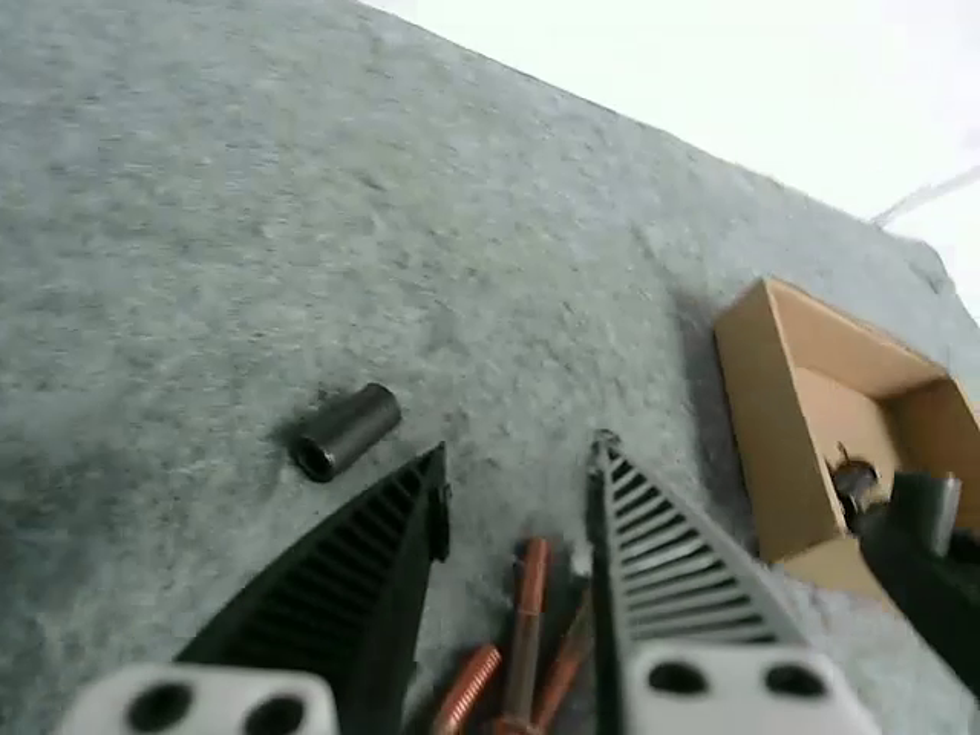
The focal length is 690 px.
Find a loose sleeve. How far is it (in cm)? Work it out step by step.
Pixel: (345, 431)
Opposite edges: (294, 464), (395, 397)
Apparent size = sqrt((395 - 294)**2 + (464 - 397)**2) = 121 px
Real size ~ 3.6 cm
Distance from the camera = focal length * real size / apparent size = 690 * 3.6 / 121 = 20.5 cm
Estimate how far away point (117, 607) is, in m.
0.161
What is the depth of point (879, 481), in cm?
35.6
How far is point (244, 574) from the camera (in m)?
0.179
